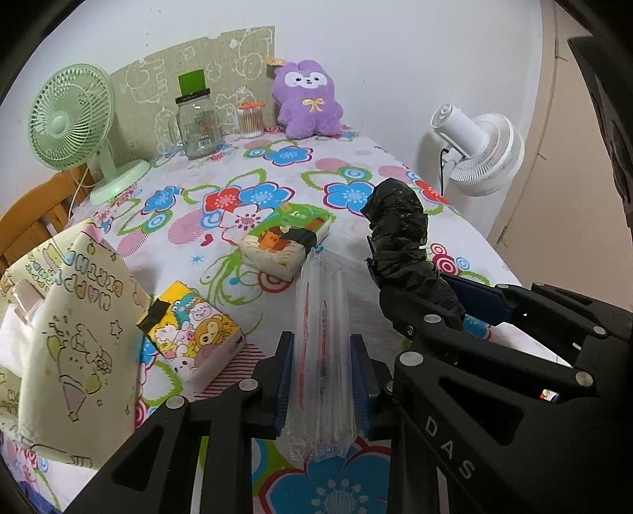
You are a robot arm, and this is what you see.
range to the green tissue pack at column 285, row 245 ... 0.190 m
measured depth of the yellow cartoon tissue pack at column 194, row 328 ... 0.140 m
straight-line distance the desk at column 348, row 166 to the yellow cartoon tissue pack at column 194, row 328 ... 0.308 m
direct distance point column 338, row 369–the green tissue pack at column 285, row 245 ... 0.115 m
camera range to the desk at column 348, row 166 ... 0.339 m
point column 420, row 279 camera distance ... 0.117 m
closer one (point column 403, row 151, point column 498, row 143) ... Point column 498, row 143
